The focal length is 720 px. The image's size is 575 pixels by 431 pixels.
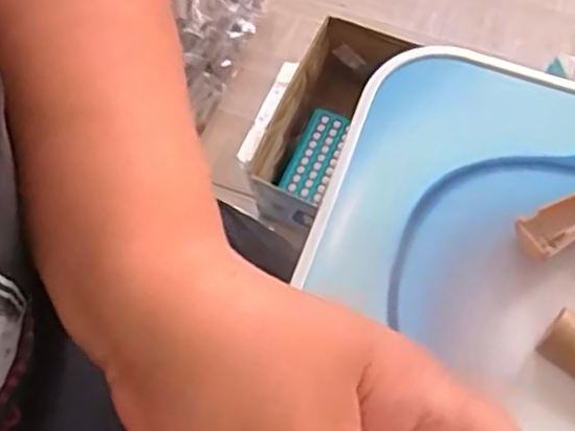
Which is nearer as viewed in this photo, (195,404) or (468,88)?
(195,404)

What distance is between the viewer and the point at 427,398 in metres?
0.20

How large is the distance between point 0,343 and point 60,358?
45 mm

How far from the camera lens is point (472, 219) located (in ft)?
1.03

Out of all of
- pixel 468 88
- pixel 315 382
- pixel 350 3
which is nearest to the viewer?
pixel 315 382

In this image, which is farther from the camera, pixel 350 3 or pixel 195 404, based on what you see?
pixel 350 3

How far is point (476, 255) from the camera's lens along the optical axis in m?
0.31

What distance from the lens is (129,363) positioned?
208 millimetres

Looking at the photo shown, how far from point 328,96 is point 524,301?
2.032 feet

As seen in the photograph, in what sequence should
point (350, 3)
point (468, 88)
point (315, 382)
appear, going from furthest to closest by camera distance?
point (350, 3) > point (468, 88) > point (315, 382)

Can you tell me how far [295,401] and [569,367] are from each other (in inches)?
6.03

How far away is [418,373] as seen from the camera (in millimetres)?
205

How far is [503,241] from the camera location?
311 millimetres

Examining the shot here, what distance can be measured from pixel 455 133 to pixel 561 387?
122 mm

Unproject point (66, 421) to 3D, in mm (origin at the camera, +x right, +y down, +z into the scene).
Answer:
(-80, 74, 279)

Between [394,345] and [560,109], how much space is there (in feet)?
0.59

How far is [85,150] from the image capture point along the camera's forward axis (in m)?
0.22

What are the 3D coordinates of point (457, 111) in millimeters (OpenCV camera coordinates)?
(83, -51, 342)

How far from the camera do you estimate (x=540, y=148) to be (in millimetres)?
328

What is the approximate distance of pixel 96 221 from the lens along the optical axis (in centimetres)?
21.0

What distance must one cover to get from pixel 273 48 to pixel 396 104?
24.87 inches

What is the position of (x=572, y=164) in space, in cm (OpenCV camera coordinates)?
(13.1, -2.3, 32.2)

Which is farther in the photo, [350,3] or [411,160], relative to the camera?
[350,3]
